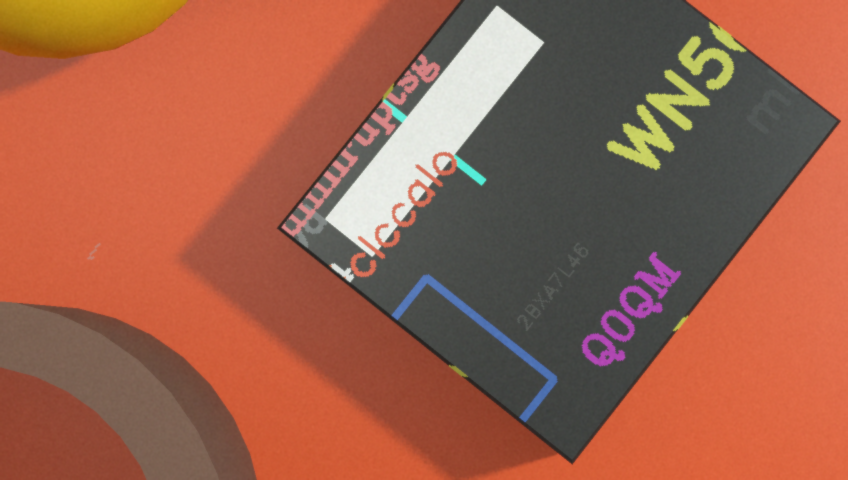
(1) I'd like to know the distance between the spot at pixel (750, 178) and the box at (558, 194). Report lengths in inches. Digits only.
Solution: 1.6
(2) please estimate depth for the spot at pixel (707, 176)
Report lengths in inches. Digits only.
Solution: 11.1
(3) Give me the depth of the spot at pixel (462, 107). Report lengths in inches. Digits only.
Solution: 11.2
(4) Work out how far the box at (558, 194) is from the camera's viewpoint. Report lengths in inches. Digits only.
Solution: 11.1
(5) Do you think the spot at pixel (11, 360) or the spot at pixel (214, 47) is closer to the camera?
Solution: spot at pixel (11, 360)
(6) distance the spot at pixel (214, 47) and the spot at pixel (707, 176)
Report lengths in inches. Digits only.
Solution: 4.5
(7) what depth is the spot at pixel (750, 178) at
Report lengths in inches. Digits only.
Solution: 11.1
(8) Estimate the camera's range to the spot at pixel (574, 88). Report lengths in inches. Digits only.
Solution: 11.2
